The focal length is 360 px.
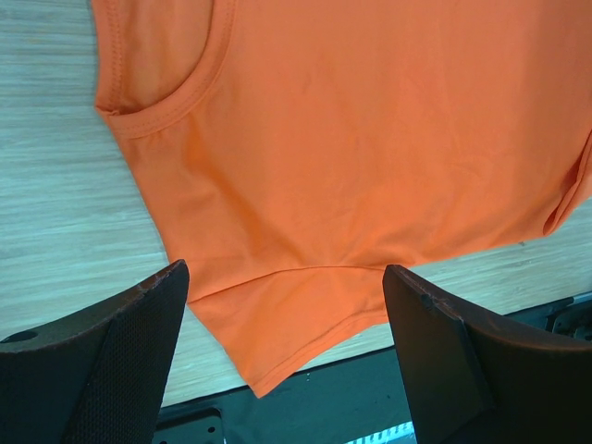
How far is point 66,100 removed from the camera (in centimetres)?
21.6

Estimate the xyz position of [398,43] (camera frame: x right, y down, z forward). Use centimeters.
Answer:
(7.8, -13.9, 27.9)

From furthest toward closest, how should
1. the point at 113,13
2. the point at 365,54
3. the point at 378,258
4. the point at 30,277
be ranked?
the point at 378,258
the point at 365,54
the point at 30,277
the point at 113,13

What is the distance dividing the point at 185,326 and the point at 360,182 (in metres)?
0.184

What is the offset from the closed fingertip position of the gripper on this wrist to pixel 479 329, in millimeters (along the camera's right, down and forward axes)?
(42, 4, -73)

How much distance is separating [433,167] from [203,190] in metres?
0.201

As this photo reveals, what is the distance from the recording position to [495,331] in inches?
2.94

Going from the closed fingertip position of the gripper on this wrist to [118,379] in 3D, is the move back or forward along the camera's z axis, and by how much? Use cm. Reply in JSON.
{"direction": "back", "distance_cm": 6.3}

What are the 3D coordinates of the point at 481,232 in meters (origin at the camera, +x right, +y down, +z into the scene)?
(0.189, 0.009, 0.369)

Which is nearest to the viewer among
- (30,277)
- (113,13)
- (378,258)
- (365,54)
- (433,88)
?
(113,13)

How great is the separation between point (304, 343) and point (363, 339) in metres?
0.063

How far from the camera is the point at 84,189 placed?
234 millimetres

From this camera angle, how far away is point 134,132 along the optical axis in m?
0.228

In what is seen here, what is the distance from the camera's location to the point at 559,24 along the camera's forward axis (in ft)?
1.068

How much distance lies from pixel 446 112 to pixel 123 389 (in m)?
0.314

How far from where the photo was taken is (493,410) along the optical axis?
0.070 m

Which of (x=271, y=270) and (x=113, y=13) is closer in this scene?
(x=113, y=13)

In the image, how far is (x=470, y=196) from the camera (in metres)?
0.350

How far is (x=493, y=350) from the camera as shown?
0.069 meters

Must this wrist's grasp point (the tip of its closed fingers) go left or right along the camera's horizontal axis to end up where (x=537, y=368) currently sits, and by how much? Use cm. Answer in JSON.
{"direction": "right", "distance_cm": 4.1}

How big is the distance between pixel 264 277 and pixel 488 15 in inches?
11.28

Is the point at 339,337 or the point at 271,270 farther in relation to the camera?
the point at 339,337

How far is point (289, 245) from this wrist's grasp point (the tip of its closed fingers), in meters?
0.147

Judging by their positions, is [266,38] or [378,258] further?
[378,258]

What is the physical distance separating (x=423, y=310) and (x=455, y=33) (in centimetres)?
27.7

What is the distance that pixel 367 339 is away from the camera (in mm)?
360

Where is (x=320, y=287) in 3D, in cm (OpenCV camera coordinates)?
(2.1, 5.6, 32.1)
